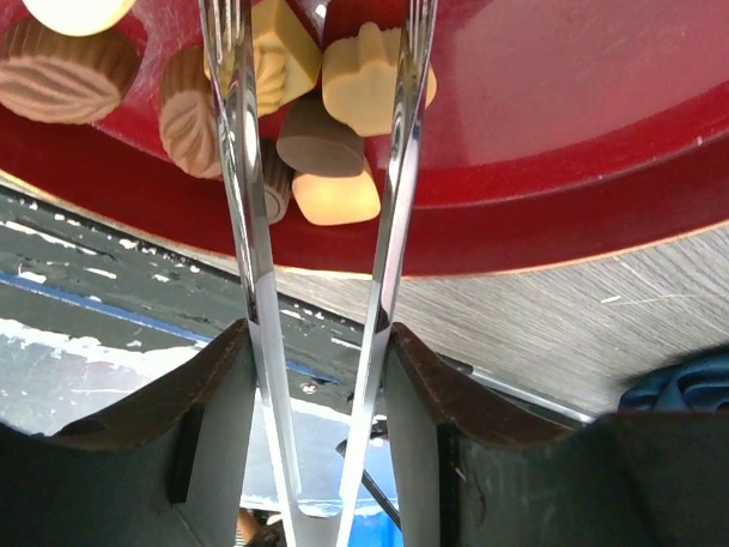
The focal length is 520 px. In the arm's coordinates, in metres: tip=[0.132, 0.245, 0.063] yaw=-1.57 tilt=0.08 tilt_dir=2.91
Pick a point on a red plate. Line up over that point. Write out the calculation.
Red plate: at (635, 110)
Spot straight below the gripper: (320, 214)
Error right in the picture ≈ 0.092 m
Error up in the picture ≈ 0.035 m
Picture right, in the arm's axes = (cos(yaw), sin(yaw)) = (cos(-1.57), sin(-1.57)) = (0.001, -1.000)
Picture up, in the arm's axes = (-sin(yaw), cos(yaw)) = (1.000, 0.001)
Move = error right × picture right + error up × picture up = 0.092 × (0.001, -1.000) + 0.035 × (1.000, 0.001) = (0.035, -0.092) m
Goal = tip + move = (0.132, 0.245) + (0.035, -0.092) = (0.167, 0.153) m
Distance to move = √(0.035² + (-0.092)²) = 0.098 m
Already lined up (within 0.02 m)? 0.098 ≥ 0.02, so no
